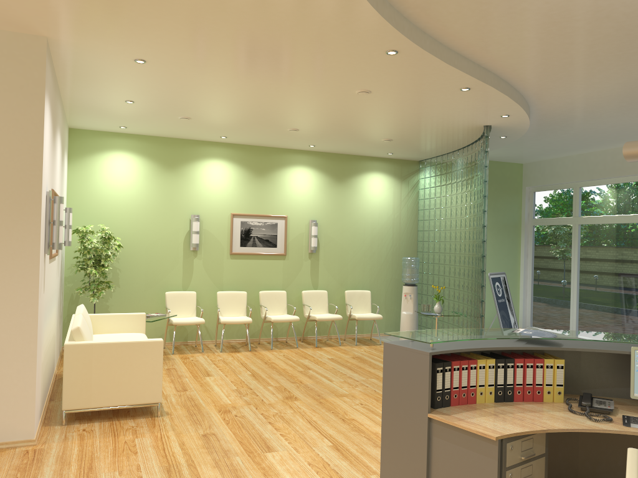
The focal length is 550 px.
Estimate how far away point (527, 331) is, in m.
3.87
